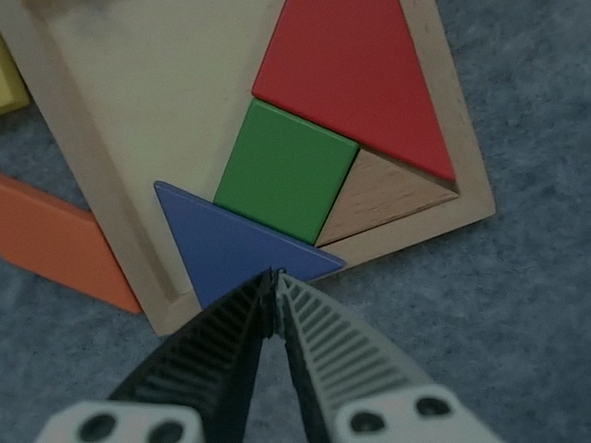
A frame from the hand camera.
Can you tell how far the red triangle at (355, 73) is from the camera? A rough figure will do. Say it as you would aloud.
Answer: Twelve centimetres.
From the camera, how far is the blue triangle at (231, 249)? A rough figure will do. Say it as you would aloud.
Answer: Fourteen centimetres.
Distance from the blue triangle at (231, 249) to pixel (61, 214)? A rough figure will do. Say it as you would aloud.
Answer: Six centimetres.
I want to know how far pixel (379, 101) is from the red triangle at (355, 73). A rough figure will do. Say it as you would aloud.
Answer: One centimetre.
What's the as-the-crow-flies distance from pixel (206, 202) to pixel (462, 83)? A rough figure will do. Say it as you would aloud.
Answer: Nine centimetres.
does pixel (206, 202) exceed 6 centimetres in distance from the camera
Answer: Yes.
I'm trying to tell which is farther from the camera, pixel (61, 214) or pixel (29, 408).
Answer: Pixel (29, 408).
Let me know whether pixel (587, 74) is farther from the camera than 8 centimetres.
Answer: Yes.
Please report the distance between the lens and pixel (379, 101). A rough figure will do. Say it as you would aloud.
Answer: Thirteen centimetres.
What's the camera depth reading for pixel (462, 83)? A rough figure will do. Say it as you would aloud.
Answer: Thirteen centimetres.
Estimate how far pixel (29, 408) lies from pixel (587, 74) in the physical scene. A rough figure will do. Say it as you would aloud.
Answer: Twenty-three centimetres.
